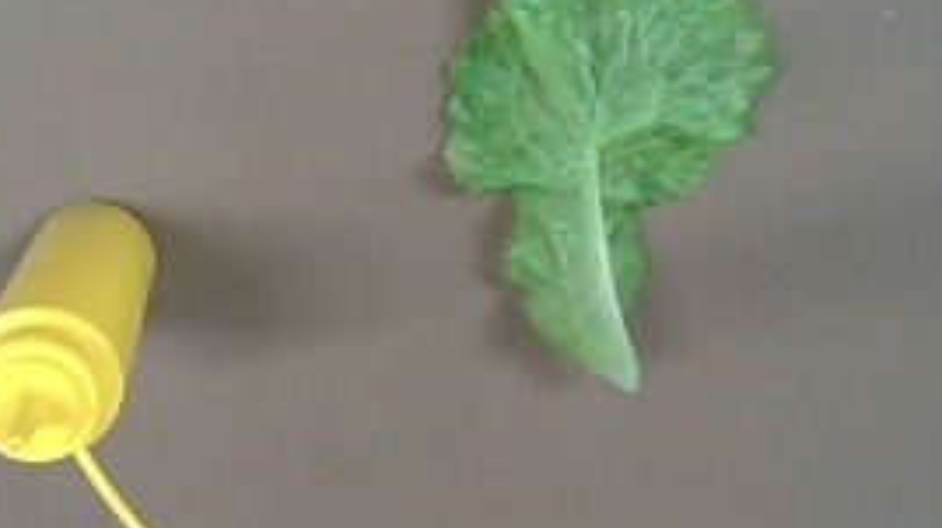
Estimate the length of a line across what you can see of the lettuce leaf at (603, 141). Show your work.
True size ≈ 10.2 cm
Edges: (454, 77), (695, 181)
Size in pixels = √((695 - 454)² + (181 - 77)²) = 262 px
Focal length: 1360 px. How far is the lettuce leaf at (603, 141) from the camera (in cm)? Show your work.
Distance from the camera = focal length × true size / size in pixels = 1360 × 10.2 / 262 = 52.9 cm
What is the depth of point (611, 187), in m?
0.51
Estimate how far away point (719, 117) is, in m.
0.51
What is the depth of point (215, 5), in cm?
49.8
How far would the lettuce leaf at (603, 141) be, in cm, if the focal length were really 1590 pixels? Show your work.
Distance from the camera = focal length × true size / size in pixels = 1590 × 10.2 / 262 = 61.9 cm
